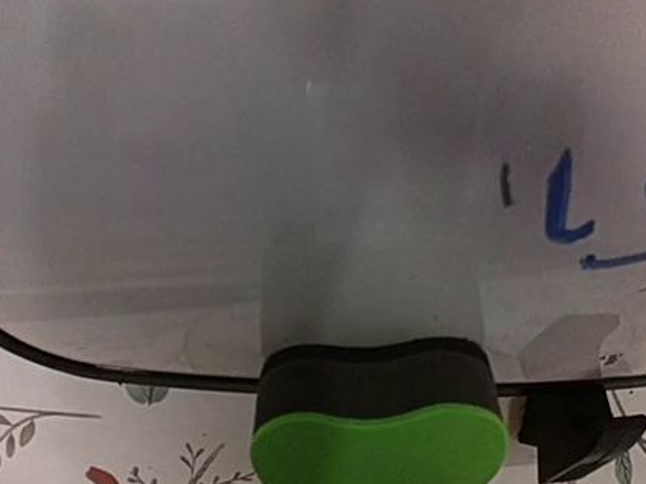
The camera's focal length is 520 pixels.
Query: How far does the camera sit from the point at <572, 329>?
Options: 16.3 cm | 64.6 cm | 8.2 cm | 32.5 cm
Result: 8.2 cm
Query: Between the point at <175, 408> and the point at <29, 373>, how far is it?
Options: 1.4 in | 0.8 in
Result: 1.4 in
